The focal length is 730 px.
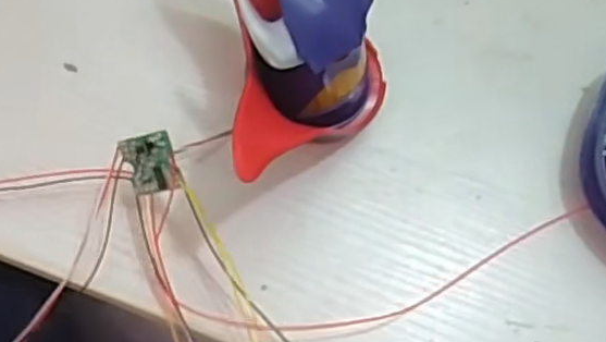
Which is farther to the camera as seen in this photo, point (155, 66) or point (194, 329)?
point (155, 66)

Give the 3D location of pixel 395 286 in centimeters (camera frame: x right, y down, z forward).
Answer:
(3.7, 4.8, 31.4)

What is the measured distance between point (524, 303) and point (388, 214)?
65 millimetres

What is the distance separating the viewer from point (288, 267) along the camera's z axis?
314 mm

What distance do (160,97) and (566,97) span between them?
18.6 centimetres

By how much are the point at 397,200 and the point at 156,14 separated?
0.14 metres

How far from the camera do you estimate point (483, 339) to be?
1.038 feet

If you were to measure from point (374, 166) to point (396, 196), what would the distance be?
0.054ft

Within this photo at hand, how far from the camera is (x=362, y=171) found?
1.092 ft

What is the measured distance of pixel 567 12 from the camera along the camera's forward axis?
368mm

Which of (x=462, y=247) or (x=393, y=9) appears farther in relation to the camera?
(x=393, y=9)

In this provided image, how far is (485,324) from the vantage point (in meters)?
0.32

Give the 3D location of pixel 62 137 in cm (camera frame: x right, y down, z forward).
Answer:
(-10.9, -1.5, 32.3)

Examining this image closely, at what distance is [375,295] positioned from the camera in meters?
0.31

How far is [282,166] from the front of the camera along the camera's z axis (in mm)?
328

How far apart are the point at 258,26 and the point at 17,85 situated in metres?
0.13

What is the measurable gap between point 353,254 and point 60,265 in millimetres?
125

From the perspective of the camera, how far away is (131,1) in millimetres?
348

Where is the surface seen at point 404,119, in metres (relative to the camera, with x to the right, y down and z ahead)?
(0.045, -0.024, 0.344)

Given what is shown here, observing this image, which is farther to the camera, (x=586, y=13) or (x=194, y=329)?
(x=586, y=13)

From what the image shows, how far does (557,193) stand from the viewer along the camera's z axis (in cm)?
33.8
